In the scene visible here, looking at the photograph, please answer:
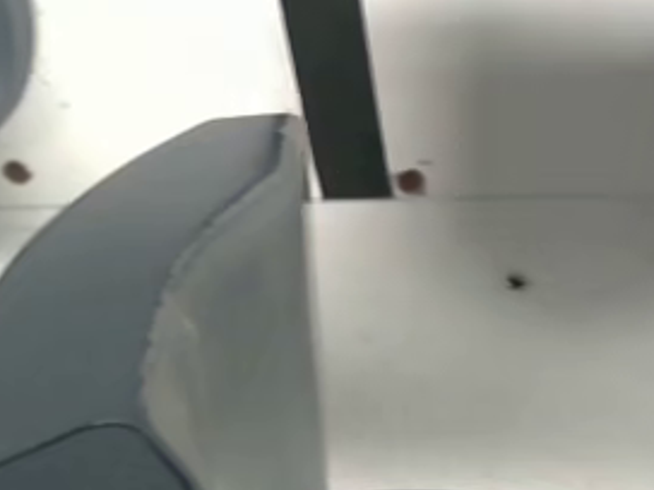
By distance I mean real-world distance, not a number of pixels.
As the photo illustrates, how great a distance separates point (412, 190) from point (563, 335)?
0.06 meters

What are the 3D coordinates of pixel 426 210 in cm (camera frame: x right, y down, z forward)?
(2.7, -1.0, 25.4)

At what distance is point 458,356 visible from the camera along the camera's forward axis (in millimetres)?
285

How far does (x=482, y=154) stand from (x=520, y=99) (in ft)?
0.06

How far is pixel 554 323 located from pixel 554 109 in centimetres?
7.0

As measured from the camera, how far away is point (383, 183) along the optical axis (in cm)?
25.1

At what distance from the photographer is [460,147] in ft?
0.79

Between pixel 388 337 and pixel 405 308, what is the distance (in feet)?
0.04

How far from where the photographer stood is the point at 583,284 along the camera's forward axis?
26.0 cm

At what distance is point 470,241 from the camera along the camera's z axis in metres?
0.26

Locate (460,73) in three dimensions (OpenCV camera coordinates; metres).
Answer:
(0.032, -0.042, 0.227)

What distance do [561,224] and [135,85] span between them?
0.387ft

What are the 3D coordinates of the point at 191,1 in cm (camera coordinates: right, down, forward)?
(-3.3, -6.0, 22.7)

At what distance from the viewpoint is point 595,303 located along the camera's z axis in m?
0.26

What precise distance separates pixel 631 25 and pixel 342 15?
6.6 cm

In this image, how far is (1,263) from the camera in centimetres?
29.3

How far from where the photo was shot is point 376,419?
0.31m

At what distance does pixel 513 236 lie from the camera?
0.25 metres
